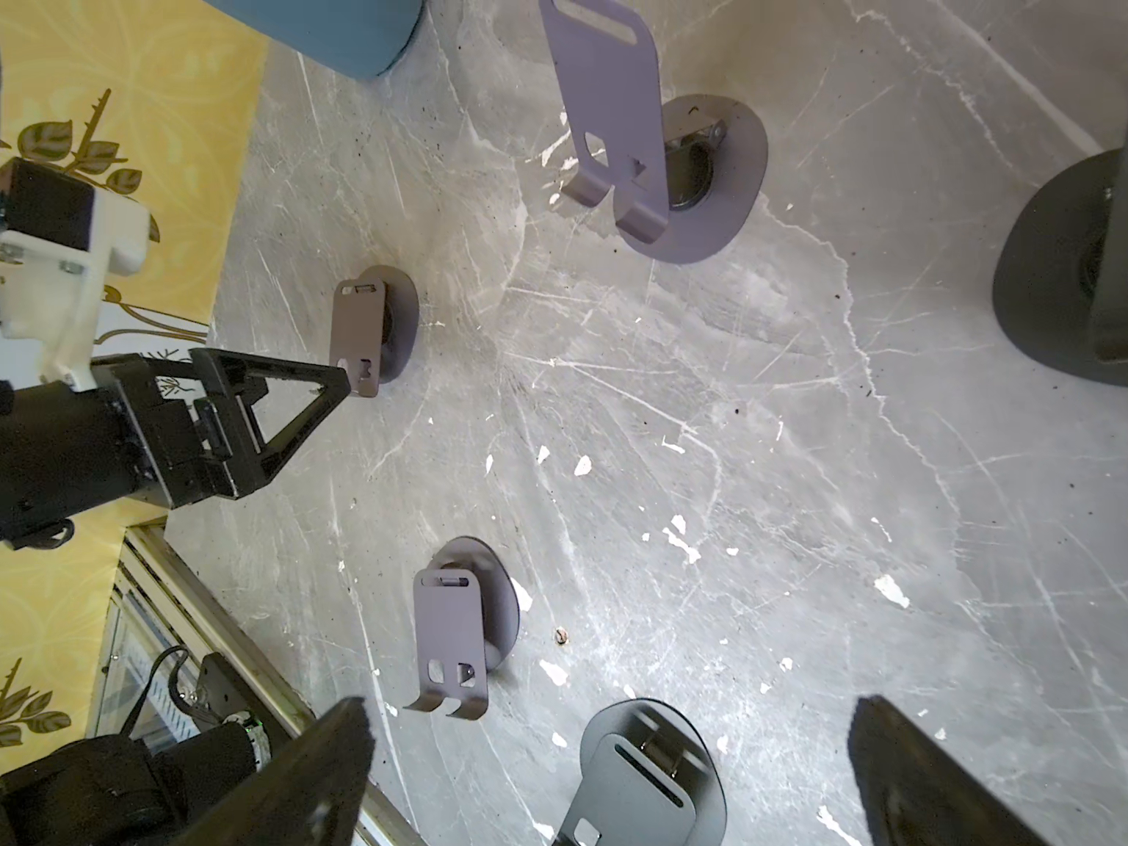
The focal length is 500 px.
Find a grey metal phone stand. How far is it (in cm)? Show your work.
Pixel: (647, 815)
Opposite edges: (583, 781), (725, 829)
Apparent size = √((725 - 583)² + (829 - 781)²) = 150 px
Actual size ≈ 7.7 cm
Depth = focal length · actual size / apparent size = 500 · 7.7 / 150 = 25.7 cm
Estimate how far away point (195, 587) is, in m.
0.515
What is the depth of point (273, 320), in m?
0.447
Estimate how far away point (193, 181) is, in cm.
50.2
